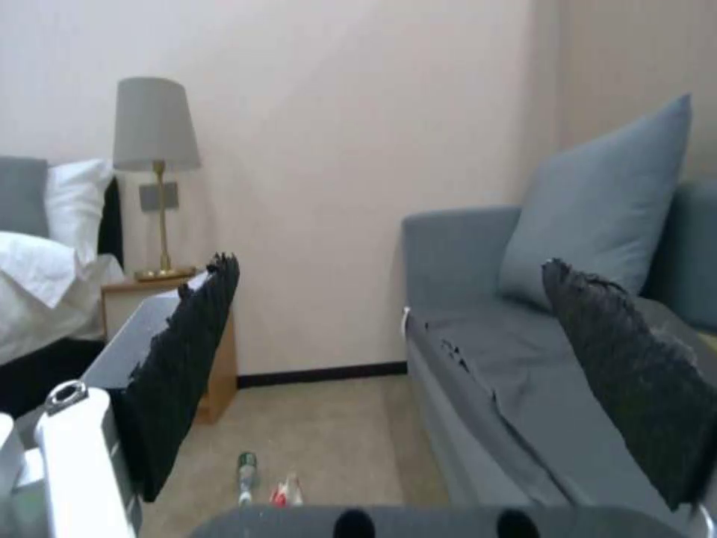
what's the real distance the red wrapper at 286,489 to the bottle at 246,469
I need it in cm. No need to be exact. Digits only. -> 15
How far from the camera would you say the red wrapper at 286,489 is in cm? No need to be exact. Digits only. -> 97
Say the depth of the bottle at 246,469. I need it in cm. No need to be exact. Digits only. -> 104
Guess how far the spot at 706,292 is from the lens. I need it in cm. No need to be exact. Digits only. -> 90
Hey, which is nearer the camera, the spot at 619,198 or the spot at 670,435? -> spot at 670,435
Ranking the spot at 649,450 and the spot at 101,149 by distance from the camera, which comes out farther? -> spot at 101,149
